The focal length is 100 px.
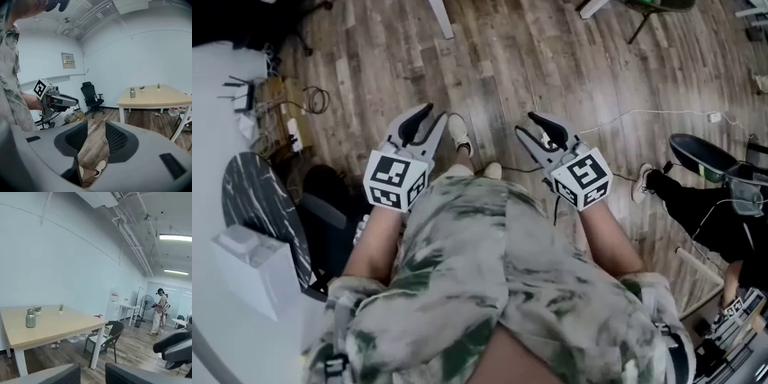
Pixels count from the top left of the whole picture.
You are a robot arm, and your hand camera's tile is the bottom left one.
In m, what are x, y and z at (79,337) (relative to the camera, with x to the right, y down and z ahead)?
(-0.388, 1.153, 2.137)

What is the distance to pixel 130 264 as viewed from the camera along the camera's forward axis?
4543 millimetres

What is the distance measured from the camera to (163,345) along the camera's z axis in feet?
0.65

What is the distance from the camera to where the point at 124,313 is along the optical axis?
462.9 centimetres

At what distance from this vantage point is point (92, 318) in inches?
47.60

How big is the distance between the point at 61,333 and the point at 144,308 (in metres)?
5.48

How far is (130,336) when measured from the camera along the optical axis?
275.3 cm

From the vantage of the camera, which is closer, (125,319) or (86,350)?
(86,350)

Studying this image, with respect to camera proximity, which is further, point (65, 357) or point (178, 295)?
point (178, 295)

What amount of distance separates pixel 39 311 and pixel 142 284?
651.5 centimetres

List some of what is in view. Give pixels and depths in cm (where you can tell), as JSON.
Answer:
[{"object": "travel cup", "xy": [30, 318], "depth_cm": 64.5}, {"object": "dark chair", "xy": [111, 334]}, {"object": "light wooden table", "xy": [62, 326], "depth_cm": 80.6}]

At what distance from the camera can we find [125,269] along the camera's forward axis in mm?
4062

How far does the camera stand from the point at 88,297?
2524mm

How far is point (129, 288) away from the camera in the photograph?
4.69m

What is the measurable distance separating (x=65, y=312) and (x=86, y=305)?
1.18 m

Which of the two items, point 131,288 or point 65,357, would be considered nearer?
point 65,357

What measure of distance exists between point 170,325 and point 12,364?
7.12 m

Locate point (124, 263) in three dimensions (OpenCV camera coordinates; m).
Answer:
(1.100, -0.977, 3.963)
